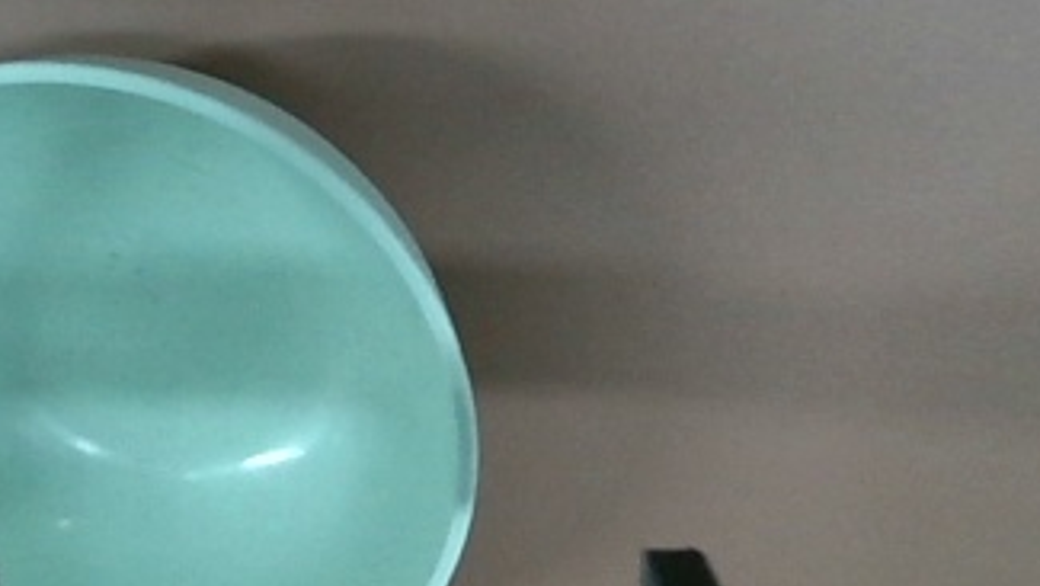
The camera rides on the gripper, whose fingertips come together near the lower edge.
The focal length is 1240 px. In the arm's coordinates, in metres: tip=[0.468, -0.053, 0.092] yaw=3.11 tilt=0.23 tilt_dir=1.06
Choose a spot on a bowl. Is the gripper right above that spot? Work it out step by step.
Bowl: at (94, 398)
Spot straight below the gripper: (387, 313)
Gap right in the image ≈ -0.066 m
Gap up in the image ≈ -0.031 m
Image right, in the arm's axes = (cos(yaw), sin(yaw)) = (cos(3.11), sin(3.11)) = (-1.000, 0.032)
Image up, in the arm's axes = (-sin(yaw), cos(yaw)) = (-0.032, -1.000)
Move = gap right × image right + gap up × image up = -0.066 × (-1.000, 0.032) + (-0.031) × (-0.032, -1.000) = (0.067, 0.029) m
New position = tip + move = (0.468, -0.053) + (0.067, 0.029) = (0.535, -0.024) m
Distance to move = √(0.067² + 0.029²) = 0.073 m
Lined up (within 0.02 m)? 0.073 ≥ 0.02, so no
